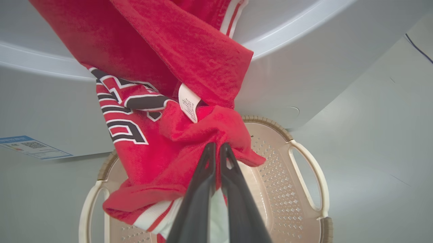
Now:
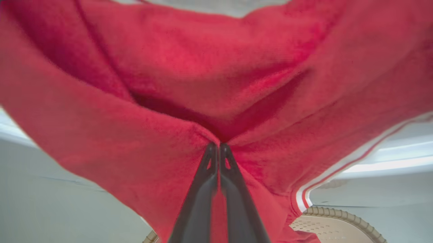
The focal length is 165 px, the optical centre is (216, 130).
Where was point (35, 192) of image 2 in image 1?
out of view
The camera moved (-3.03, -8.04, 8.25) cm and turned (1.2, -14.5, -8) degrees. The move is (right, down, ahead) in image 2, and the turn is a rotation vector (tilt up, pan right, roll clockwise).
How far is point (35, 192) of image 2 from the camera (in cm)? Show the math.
In image 1: out of view, so can't triangulate
Estimated depth ≈ 31.0 cm
